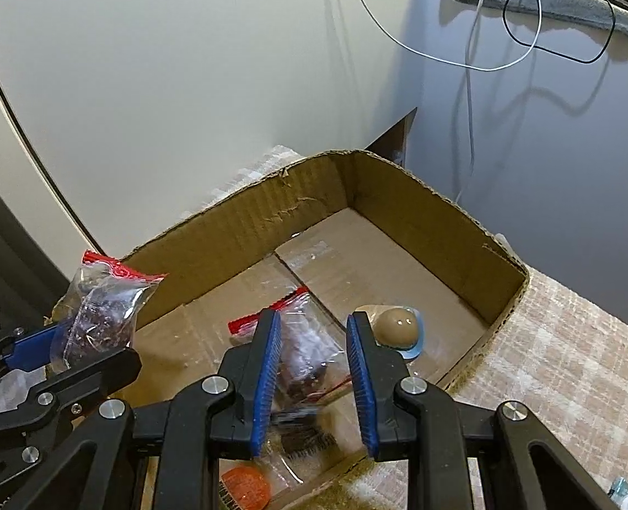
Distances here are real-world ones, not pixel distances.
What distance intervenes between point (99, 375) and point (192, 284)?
128mm

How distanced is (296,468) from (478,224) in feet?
0.570

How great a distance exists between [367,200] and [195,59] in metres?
0.196

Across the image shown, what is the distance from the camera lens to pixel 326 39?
0.357 metres

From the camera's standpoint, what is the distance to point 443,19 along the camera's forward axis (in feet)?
1.518

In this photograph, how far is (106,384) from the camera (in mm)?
112

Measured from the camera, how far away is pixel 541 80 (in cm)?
42.3

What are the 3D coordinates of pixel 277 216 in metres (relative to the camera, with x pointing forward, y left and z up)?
(0.250, 0.027, 0.029)

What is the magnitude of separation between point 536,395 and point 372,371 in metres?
0.167

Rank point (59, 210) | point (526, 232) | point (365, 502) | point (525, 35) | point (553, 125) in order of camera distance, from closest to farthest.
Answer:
point (365, 502), point (59, 210), point (525, 35), point (553, 125), point (526, 232)

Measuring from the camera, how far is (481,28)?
431 mm

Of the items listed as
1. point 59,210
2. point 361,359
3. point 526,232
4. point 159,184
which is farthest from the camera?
point 526,232

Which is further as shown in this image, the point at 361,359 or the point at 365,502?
the point at 365,502

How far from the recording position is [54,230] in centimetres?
21.7

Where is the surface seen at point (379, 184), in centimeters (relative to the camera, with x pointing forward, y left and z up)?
(24.4, -4.9, 5.2)

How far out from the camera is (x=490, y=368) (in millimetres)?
192

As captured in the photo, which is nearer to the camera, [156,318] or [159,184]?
[156,318]

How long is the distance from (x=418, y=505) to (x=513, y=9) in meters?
0.612

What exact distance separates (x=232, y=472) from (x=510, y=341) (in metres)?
0.193

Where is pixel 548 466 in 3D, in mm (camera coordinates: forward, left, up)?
(51, -52, -48)

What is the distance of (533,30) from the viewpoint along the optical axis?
1.207 ft

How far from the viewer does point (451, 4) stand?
1.414 feet
